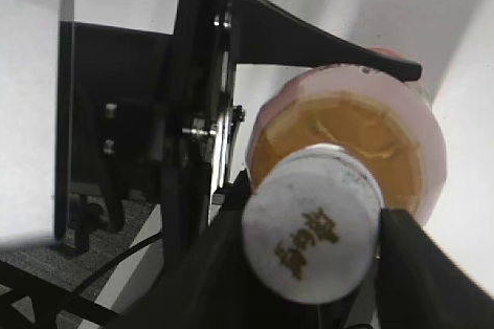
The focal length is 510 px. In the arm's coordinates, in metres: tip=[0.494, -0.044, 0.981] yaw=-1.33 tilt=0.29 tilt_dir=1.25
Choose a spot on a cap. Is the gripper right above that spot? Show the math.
Cap: at (313, 236)
Where the gripper would land: (313, 250)
Offset right in the image ≈ 0.003 m
Offset up in the image ≈ 0.011 m
Image right, in the arm's axes = (cos(yaw), sin(yaw)) = (cos(-1.33), sin(-1.33)) = (0.238, -0.971)
Image up, in the arm's axes = (-sin(yaw), cos(yaw)) = (0.971, 0.238)
Move = offset right · image right + offset up · image up = 0.003 · (0.238, -0.971) + 0.011 · (0.971, 0.238) = (0.011, 0.000) m
New position = tip + move = (0.494, -0.044) + (0.011, 0.000) = (0.505, -0.044) m
Length of the move = √(0.011² + 0.000²) = 0.011 m
Lined up (within 0.02 m)? 0.011 < 0.02, so yes
